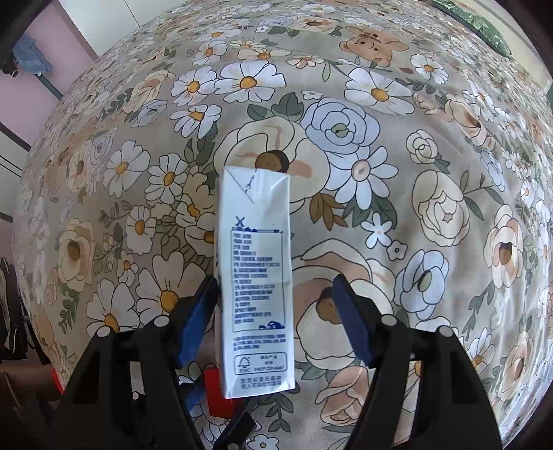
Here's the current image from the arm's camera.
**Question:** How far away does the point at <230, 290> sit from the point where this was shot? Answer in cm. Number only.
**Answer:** 9.7

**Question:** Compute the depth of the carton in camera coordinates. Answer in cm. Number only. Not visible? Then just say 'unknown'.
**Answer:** 10.2

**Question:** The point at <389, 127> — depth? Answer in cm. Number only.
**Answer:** 15.5

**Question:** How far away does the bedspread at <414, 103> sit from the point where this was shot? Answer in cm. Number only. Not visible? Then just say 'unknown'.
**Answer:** 16.0

